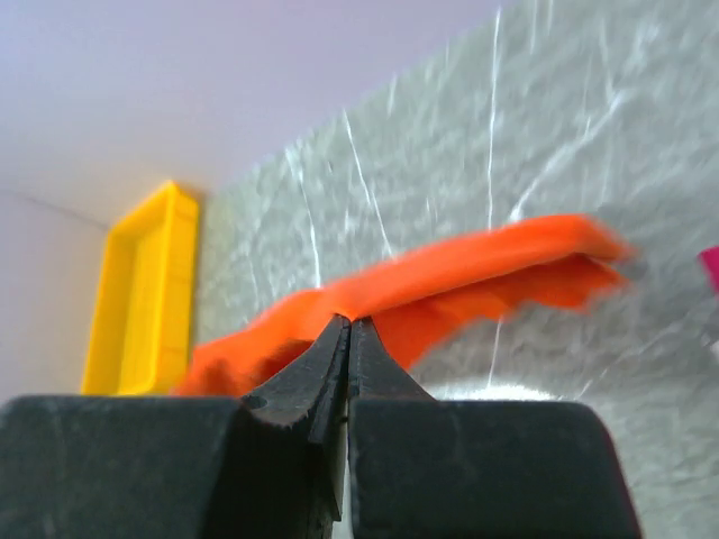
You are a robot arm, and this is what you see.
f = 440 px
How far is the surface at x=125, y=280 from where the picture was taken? Close to 0.900 m.
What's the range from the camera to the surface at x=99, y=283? 0.869 m or so.
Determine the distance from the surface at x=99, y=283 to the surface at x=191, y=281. Roughly 0.252 m in a straight line.
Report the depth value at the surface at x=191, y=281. It's roughly 0.762 m from the lens.
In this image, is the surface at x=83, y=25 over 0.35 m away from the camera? yep
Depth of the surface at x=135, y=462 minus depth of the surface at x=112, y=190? Roughly -0.779 m.
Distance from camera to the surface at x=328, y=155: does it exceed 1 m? nope
